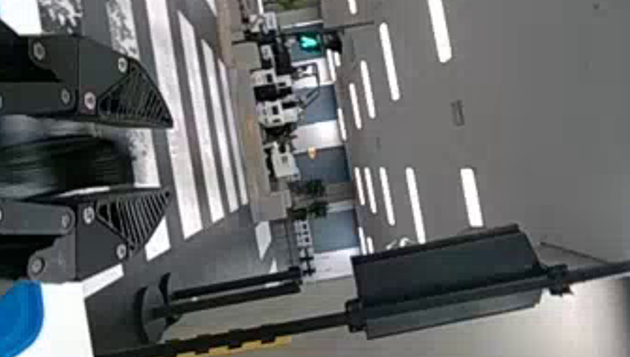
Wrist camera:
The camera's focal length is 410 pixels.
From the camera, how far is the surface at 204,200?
3820 mm
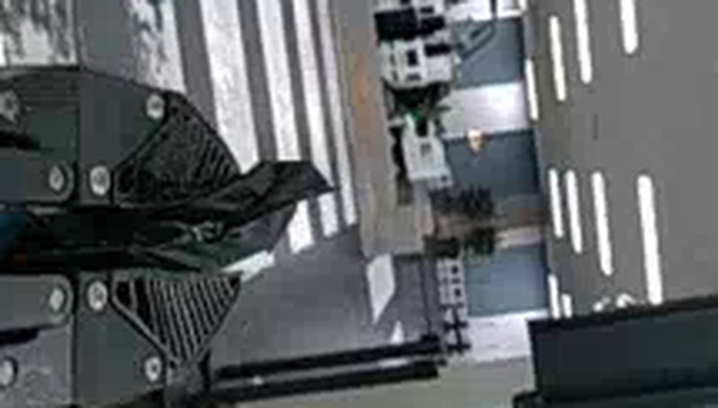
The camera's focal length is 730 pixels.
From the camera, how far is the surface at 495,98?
11950 mm
